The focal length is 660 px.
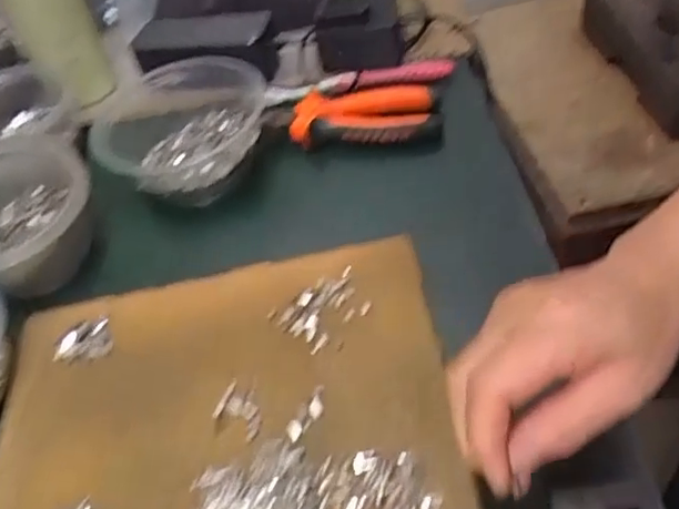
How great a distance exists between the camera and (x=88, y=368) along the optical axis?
0.421m

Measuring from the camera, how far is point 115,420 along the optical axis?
394mm

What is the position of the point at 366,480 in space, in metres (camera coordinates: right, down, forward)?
(0.014, 0.115, 0.348)

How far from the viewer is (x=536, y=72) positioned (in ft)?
1.912

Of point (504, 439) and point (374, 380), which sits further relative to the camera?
point (374, 380)

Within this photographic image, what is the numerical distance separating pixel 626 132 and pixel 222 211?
32.5 centimetres

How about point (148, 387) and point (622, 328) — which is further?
point (148, 387)

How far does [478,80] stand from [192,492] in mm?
402

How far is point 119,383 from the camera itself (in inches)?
16.16

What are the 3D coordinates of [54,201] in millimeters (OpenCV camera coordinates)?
(-213, -40, 491)

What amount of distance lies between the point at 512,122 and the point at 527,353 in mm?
315

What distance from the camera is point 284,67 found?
58.5 cm

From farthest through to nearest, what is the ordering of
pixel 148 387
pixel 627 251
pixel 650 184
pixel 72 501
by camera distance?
pixel 650 184
pixel 148 387
pixel 72 501
pixel 627 251

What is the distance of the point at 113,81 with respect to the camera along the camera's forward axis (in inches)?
24.15

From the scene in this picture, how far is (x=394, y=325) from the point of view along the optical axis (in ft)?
1.313

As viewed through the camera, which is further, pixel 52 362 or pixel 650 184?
pixel 650 184

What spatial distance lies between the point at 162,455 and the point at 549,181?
0.336 metres

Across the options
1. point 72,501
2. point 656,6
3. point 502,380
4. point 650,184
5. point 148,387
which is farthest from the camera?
point 656,6

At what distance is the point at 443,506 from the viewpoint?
1.098 ft

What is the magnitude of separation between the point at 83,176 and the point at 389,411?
0.269 m

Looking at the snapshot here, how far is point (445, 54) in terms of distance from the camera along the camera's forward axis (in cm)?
57.9

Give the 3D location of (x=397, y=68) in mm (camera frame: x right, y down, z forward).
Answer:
(51, -164, 563)

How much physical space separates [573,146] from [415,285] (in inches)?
7.81
